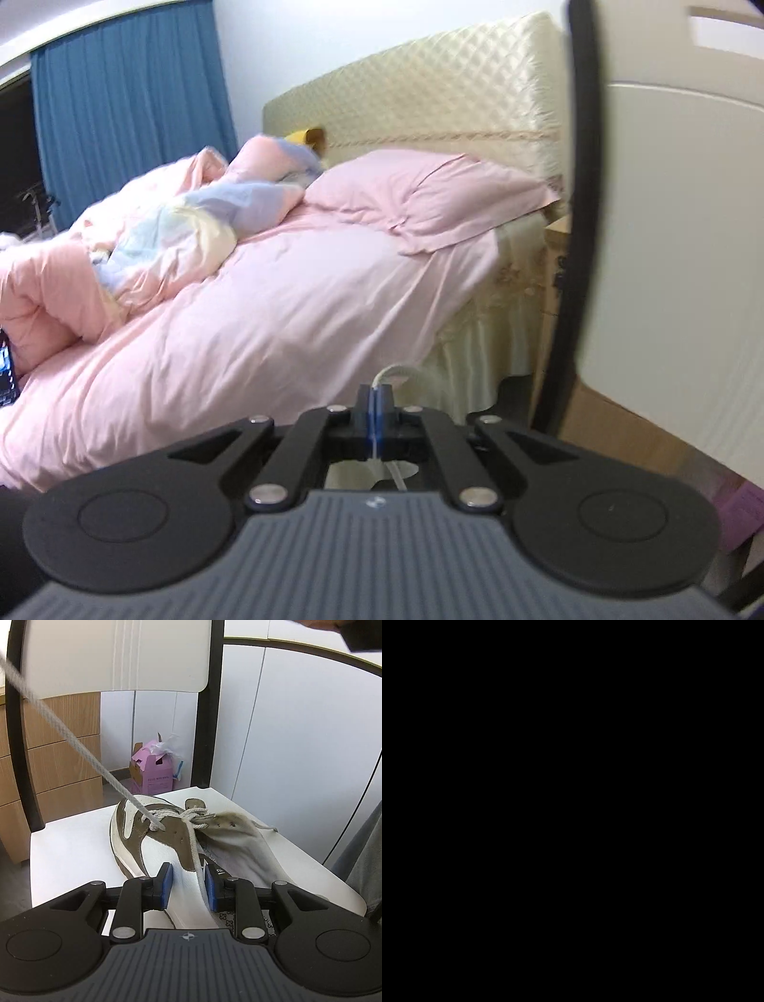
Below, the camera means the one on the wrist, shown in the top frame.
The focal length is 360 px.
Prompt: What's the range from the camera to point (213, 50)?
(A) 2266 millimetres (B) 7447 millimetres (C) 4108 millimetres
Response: A

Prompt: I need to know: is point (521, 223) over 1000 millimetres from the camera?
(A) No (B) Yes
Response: A

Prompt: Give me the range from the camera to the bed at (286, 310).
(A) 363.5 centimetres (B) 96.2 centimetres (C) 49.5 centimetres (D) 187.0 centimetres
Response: C

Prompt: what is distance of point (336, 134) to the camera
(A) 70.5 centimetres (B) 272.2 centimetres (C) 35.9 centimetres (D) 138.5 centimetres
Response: D

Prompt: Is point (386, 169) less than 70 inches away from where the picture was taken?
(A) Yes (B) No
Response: A

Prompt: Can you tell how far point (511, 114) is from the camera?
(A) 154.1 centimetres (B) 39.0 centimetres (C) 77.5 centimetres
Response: C

